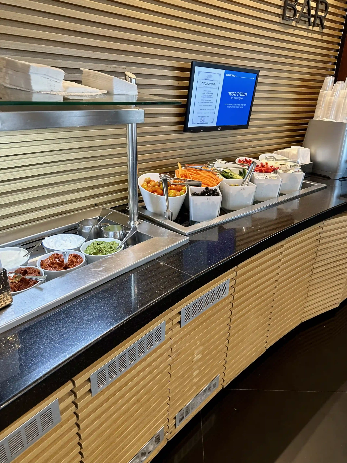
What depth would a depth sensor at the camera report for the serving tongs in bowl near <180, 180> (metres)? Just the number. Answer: 2.1
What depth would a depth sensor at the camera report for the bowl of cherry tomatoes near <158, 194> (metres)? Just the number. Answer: 2.0
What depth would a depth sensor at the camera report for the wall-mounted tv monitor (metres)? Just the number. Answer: 2.4
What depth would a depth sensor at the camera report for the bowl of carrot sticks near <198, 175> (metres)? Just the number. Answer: 2.2
